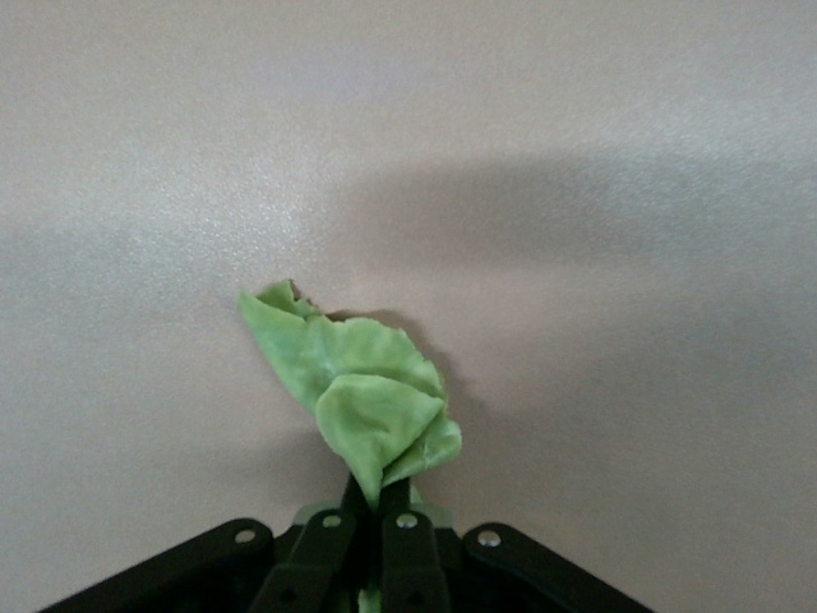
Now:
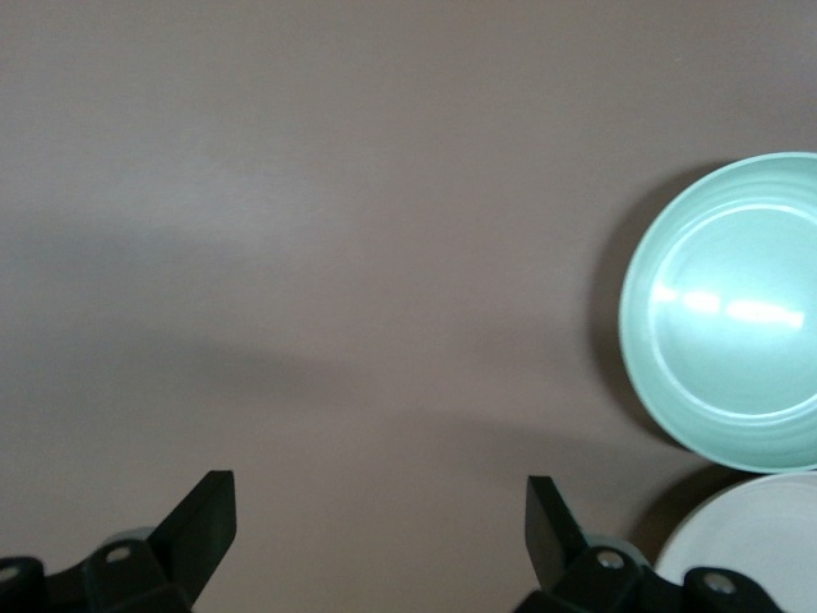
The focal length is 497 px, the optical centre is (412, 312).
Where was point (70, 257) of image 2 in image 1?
[91, 422]
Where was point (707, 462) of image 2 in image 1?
out of view
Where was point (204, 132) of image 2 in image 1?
[279, 76]
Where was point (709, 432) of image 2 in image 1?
out of view
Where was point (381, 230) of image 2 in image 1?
[722, 179]
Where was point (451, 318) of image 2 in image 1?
out of view
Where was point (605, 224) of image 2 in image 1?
out of view
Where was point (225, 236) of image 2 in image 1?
[391, 290]
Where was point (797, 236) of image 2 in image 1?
out of view
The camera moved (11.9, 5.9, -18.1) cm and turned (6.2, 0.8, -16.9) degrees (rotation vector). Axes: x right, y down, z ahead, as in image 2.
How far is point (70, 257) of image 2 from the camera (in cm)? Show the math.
Same point in image 1: (91, 422)
Lens distortion: small
Corrected for the turn = (91, 422) rotated by (-6.2, -0.8, 16.9) degrees = (48, 377)
Parallax in y = 377 − 257 = 120 px
Pixels from centre = 377 − 312 = 65 px
Depth = (focal length × move down − pixels from centre × move ahead) / parallax = (497 × 5.9 − 65 × (-18.1)) / 120 = (2932.3 − (-1176.5)) / 120 = 4108.8 / 120 = 34.2 cm
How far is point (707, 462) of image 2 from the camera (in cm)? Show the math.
Same point in image 1: out of view, so can't triangulate
Depth by eye ≈ 33.7 cm
